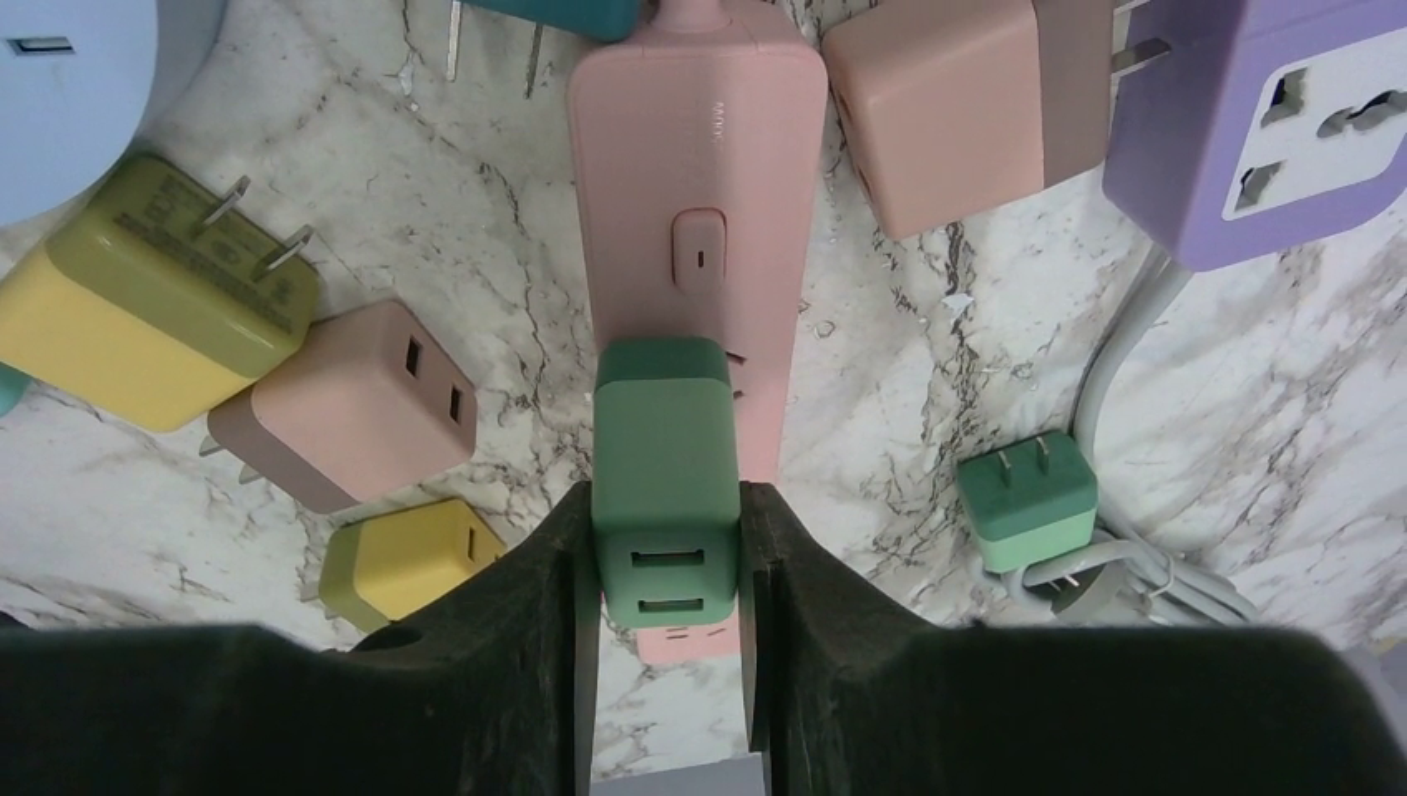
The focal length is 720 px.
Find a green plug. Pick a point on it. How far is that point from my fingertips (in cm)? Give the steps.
Where the fingertips would meet: pixel (675, 491), depth ≈ 14.9 cm
Green plug: pixel (1027, 488), depth ≈ 24.0 cm
Ahead = object depth − fingertip depth = 24.0 − 14.9 = 9.1 cm
Right of the fingertips ≈ 11.4 cm
Down from the fingertips ≈ 1.0 cm
Total distance = √(ahead² + right² + down²) = √(9.1² + 11.4² + 1.0²) = 14.6 cm
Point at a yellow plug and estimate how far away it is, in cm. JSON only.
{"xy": [158, 299], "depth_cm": 13.2}
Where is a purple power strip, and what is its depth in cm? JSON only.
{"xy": [1188, 100], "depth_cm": 13.8}
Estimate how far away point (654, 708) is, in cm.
38.3
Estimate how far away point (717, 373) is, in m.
0.139
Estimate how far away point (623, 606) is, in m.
0.130
